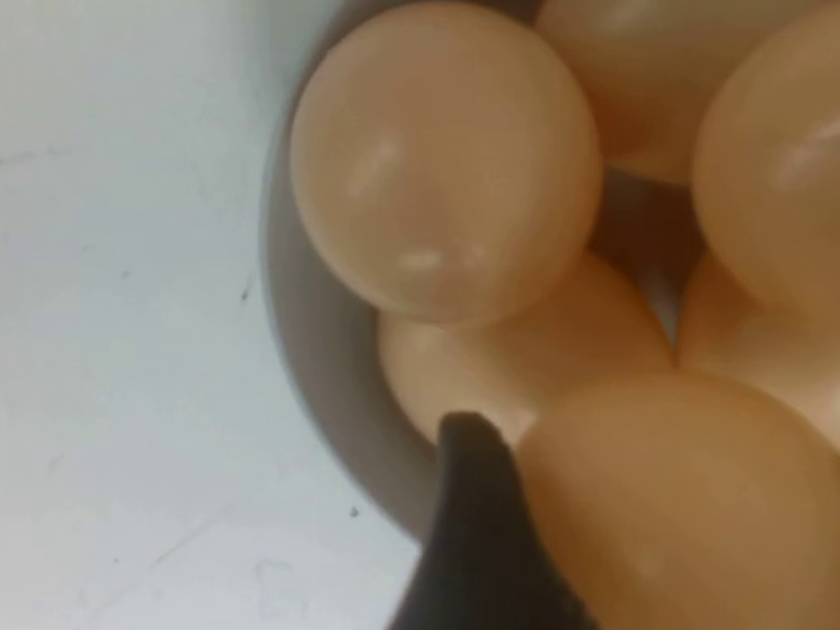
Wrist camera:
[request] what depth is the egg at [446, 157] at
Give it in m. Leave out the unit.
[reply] 0.13
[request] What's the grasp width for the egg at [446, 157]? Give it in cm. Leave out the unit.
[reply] 4
